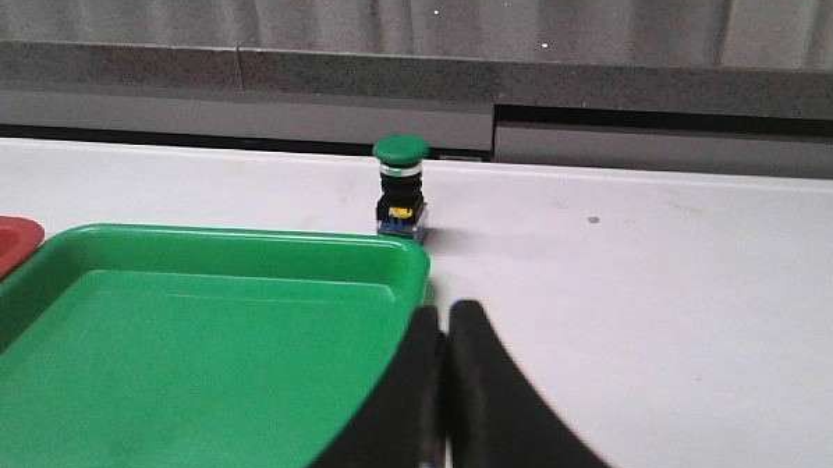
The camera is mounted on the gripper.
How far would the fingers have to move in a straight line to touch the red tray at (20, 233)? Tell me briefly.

Estimated at 16.7 inches.

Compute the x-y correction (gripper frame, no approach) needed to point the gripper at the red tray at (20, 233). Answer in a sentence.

Go 10.7 inches left and 4.8 inches down.

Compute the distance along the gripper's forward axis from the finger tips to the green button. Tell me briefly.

Around 13.1 inches forward.

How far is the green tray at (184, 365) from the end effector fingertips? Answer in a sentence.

The green tray at (184, 365) is 12.0 inches away.

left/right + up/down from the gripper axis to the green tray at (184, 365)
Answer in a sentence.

Go 5.6 inches left and 6.3 inches down.

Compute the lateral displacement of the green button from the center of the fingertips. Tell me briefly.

About 1.2 inches left, I think.

